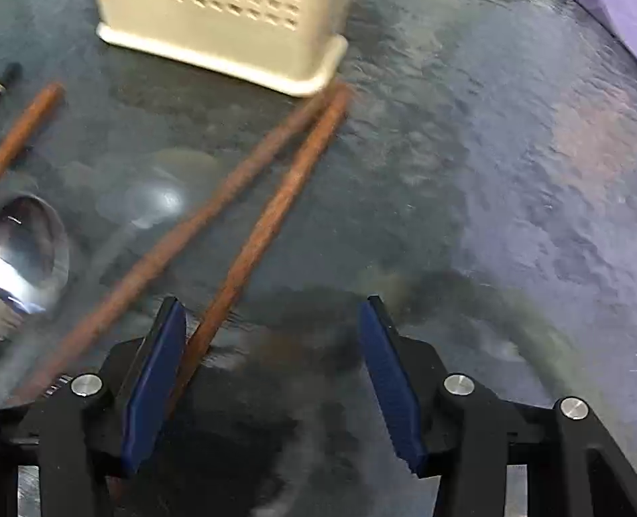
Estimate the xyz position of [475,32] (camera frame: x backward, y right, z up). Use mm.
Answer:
(-253, 119, 158)

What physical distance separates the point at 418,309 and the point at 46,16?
282 mm

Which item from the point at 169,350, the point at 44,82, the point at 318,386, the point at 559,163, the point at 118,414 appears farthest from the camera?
the point at 559,163

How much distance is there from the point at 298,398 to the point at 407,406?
5.3 cm

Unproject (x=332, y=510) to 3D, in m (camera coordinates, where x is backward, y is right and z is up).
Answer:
(-0.113, 0.007, -0.080)

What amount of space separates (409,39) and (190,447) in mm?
247

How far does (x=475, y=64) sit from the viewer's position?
0.23 metres

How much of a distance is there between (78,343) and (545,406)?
17.2 cm

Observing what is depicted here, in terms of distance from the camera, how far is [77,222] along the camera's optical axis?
0.14 meters

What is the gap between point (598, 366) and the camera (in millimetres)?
149

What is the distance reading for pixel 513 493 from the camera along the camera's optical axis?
123mm

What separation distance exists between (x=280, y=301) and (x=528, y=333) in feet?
0.33

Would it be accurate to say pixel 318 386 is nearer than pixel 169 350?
No

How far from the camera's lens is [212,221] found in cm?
14.9

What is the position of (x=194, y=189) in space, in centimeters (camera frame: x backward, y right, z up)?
(-15.4, -4.8, 2.6)

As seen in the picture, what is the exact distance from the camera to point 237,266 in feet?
0.46

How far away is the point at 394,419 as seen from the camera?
0.09m

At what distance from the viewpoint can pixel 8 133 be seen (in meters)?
0.15

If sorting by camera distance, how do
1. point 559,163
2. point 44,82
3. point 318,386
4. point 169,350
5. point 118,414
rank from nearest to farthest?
1. point 118,414
2. point 169,350
3. point 318,386
4. point 44,82
5. point 559,163

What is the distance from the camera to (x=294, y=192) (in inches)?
6.16

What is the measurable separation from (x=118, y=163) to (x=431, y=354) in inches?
5.45

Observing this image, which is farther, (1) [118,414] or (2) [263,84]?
(2) [263,84]

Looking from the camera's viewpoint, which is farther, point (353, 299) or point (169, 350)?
point (353, 299)
